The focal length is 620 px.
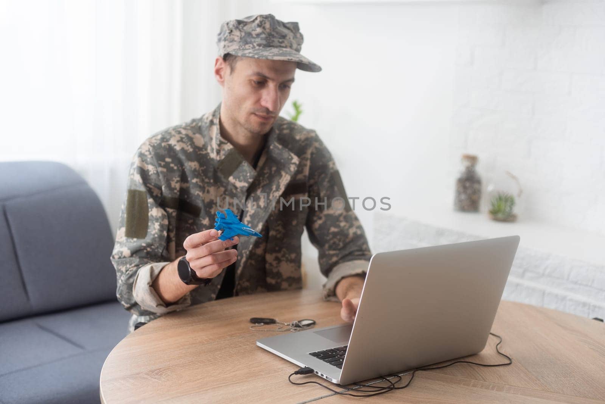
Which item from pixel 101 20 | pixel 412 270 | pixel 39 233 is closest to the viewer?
pixel 412 270

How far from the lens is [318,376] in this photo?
1.12 metres

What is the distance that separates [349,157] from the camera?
3.14m

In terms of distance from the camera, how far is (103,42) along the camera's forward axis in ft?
9.04

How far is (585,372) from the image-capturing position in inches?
48.1

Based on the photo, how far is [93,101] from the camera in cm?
274

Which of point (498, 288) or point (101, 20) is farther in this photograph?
point (101, 20)

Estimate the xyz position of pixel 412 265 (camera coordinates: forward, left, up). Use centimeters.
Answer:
(105, -19, -11)

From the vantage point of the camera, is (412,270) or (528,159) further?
(528,159)

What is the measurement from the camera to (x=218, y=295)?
1802 mm

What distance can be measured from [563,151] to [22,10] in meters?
2.21

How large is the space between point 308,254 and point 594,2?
6.06 feet

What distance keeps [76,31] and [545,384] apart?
234 cm

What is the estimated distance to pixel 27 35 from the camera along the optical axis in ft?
8.32

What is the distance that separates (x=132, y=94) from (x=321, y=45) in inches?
39.0

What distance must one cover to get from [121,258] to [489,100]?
1654 millimetres

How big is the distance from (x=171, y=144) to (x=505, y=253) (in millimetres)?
941

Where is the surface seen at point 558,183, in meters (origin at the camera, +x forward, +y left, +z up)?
(2.36, -0.98, 0.07)

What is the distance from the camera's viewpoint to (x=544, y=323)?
1.50 meters

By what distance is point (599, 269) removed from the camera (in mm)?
1968

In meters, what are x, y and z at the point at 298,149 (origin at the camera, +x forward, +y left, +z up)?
(1.86, 0.01, 0.16)

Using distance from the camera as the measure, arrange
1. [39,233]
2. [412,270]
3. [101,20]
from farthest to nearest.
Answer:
[101,20] → [39,233] → [412,270]

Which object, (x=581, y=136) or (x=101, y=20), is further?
(x=101, y=20)
